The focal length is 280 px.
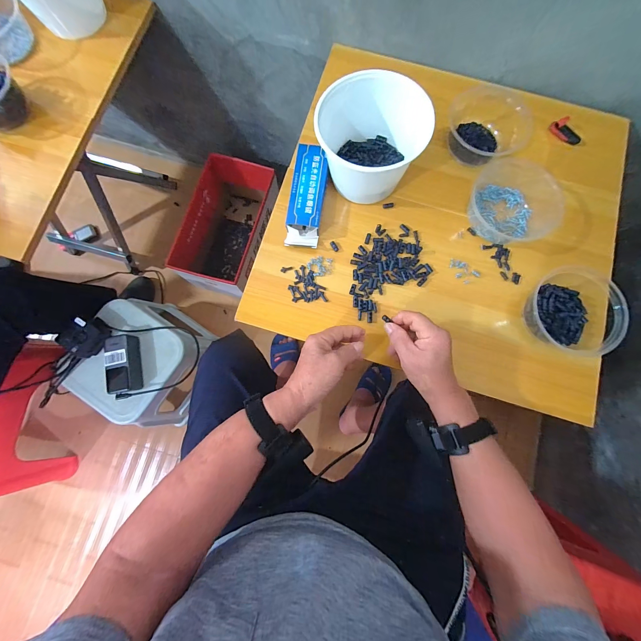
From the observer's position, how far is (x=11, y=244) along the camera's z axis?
54.5 cm

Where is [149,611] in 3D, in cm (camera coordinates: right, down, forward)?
(-13.7, 23.4, 22.6)

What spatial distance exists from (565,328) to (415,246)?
0.862 feet

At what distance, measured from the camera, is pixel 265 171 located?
91.1cm

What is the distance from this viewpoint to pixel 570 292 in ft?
1.463

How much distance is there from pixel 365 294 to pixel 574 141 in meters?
0.474

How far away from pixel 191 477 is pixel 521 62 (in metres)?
0.829

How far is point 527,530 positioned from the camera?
288 millimetres

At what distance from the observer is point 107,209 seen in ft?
2.780

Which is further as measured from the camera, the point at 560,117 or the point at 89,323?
the point at 89,323

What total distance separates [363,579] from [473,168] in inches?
25.24

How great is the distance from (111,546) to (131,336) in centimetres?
54.8

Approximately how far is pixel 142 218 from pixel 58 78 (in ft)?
1.729

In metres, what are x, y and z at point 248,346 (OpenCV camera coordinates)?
(-0.137, 0.049, 0.538)

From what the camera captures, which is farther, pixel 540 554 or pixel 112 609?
pixel 540 554

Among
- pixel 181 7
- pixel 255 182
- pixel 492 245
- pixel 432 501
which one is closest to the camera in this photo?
pixel 432 501

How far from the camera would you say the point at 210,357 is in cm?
49.3

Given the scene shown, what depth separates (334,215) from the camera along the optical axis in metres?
0.499

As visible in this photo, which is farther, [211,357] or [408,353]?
[211,357]

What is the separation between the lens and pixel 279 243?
492 millimetres

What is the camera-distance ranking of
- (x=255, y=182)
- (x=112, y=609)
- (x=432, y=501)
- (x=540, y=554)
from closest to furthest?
(x=112, y=609), (x=540, y=554), (x=432, y=501), (x=255, y=182)

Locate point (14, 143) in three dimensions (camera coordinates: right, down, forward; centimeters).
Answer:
(-63.1, -36.5, 58.0)

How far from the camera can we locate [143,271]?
3.358 ft
